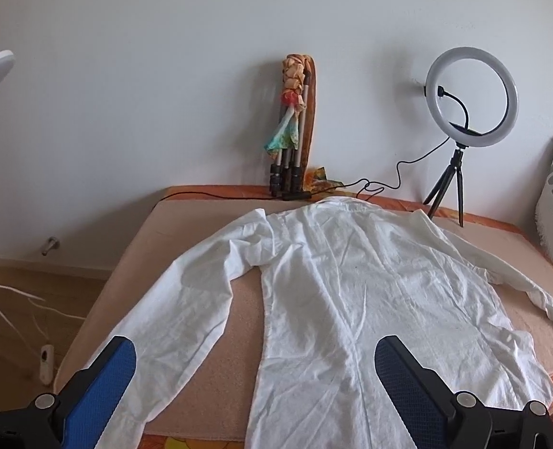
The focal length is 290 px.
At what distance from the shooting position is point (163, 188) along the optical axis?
732 mm

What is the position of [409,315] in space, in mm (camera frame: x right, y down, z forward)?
(189, 123, 371)

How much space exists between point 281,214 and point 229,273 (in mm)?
230

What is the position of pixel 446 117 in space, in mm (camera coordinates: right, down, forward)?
(444, -289, 641)

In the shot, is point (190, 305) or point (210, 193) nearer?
point (190, 305)

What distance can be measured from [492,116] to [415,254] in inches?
21.21

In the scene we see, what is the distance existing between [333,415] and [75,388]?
254mm

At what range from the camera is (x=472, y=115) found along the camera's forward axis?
2.114 feet

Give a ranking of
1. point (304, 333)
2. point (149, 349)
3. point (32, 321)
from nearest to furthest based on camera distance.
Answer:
point (149, 349)
point (304, 333)
point (32, 321)

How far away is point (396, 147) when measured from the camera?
0.710m

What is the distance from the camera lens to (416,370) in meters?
0.078

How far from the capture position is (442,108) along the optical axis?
2.062 ft

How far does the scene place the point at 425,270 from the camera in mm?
464

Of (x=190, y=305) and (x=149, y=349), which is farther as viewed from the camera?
(x=190, y=305)

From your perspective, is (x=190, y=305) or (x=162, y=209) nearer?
(x=190, y=305)

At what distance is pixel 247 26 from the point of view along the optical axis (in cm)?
54.4

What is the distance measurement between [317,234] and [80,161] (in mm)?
650

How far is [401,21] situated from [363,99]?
0.788 feet

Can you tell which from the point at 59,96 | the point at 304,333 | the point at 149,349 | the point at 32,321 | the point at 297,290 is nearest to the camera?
the point at 149,349

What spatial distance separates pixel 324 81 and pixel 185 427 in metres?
0.688

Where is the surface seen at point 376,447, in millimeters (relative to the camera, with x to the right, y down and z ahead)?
(100, 207, 208)

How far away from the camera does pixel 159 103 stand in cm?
61.7

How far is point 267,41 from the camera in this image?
0.566 metres
